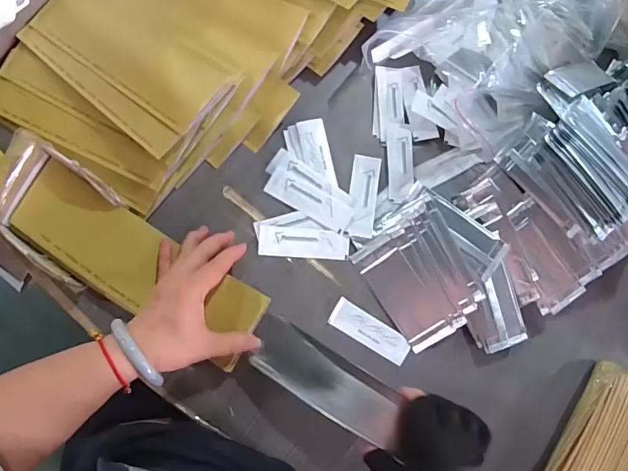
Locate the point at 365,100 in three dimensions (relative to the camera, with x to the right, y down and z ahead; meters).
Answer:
(0.058, -0.154, 0.521)

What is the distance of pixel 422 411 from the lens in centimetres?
38.7

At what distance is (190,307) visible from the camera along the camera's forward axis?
38.4 centimetres

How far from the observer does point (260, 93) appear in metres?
0.482

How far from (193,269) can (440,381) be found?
0.274 meters

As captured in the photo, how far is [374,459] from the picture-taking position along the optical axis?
0.387 meters

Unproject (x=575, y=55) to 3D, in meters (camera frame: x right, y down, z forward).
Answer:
(0.336, -0.234, 0.511)

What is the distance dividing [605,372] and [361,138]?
40.5 cm

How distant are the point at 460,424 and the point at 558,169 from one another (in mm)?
277

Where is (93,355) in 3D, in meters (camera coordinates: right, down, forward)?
(-0.176, 0.095, 0.336)

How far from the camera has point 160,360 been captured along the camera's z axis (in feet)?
1.204

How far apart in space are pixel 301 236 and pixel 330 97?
163 millimetres

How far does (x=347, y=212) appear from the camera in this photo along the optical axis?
19.24 inches

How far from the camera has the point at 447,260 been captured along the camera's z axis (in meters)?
0.475

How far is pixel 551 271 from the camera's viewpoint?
1.558 feet

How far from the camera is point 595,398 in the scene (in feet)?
1.468
